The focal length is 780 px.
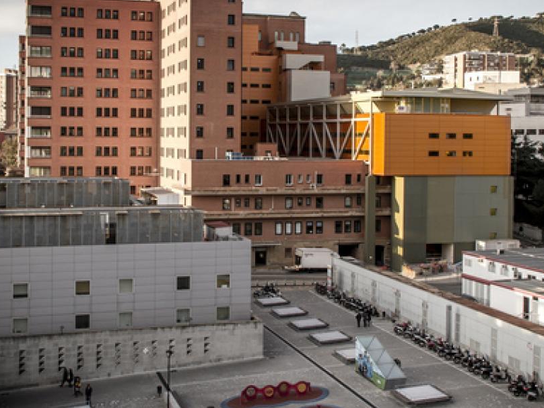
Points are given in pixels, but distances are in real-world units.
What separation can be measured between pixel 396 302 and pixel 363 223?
25660 millimetres

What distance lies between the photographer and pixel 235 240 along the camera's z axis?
1759 inches

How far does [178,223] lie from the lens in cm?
4446

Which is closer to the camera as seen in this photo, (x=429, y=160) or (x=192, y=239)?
(x=192, y=239)

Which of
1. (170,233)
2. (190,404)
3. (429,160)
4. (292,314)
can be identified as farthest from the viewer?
(429,160)

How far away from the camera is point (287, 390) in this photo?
124 ft

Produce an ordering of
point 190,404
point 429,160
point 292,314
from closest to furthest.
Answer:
point 190,404 < point 292,314 < point 429,160

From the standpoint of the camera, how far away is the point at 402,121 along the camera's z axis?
74460mm

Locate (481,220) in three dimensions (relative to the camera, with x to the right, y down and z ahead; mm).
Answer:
(20988, 1652, 77389)

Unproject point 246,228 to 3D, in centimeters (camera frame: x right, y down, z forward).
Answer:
(-249, 237, 7545)

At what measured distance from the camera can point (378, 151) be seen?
250ft

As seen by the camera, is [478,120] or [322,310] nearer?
[322,310]

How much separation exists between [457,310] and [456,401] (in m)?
9.11

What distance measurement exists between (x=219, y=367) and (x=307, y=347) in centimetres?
664

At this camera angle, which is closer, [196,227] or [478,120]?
[196,227]

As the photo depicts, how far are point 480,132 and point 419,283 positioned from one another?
26085 millimetres

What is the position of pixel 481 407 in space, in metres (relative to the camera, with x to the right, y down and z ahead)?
(9.81, 9.56, 36.31)

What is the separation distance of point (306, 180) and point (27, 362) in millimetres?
41600

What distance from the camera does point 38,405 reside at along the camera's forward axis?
3722 centimetres

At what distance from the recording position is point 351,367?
4325 cm

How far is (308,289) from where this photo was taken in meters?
65.8

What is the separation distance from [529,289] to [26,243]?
2941 cm

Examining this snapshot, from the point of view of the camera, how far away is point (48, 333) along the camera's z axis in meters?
40.8
